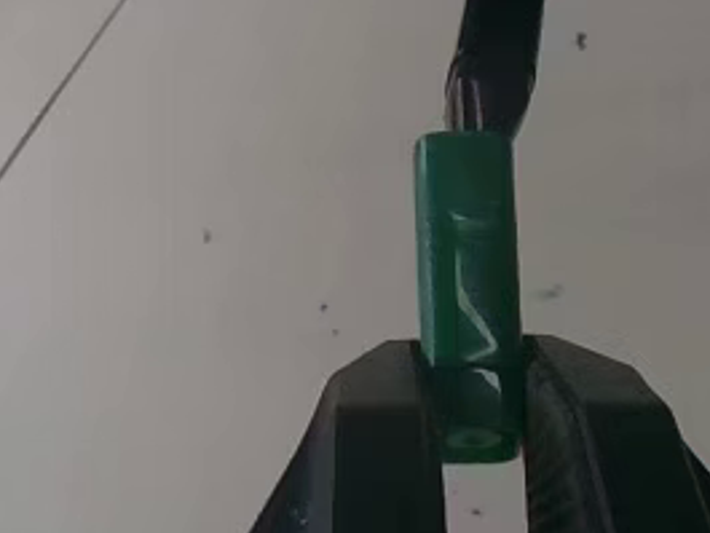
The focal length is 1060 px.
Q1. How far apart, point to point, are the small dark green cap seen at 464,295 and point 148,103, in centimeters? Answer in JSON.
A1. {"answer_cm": 22.2}

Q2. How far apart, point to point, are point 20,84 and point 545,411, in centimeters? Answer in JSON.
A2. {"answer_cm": 30.6}

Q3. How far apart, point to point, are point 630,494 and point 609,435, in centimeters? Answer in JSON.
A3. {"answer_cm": 0.6}

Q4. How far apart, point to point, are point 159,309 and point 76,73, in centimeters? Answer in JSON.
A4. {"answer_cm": 13.6}

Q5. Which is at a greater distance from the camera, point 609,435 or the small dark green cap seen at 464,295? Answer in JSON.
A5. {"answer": "small dark green cap seen at 464,295"}

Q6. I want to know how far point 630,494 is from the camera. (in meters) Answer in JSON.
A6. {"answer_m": 0.071}

